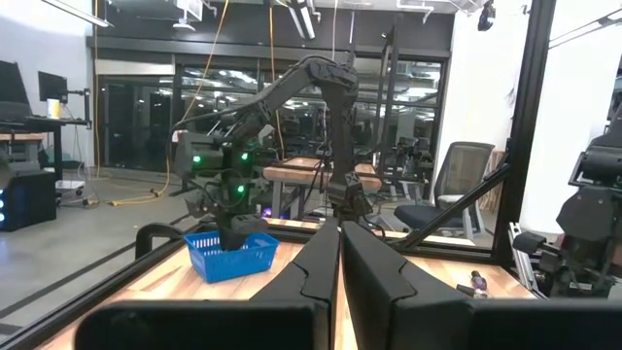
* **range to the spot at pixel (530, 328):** 0.1ft
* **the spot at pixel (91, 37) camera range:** 14.2ft
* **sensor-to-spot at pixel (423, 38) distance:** 13.2ft
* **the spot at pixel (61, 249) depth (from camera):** 8.1ft
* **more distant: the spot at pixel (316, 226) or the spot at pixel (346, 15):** the spot at pixel (346, 15)
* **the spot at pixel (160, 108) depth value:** 14.7ft
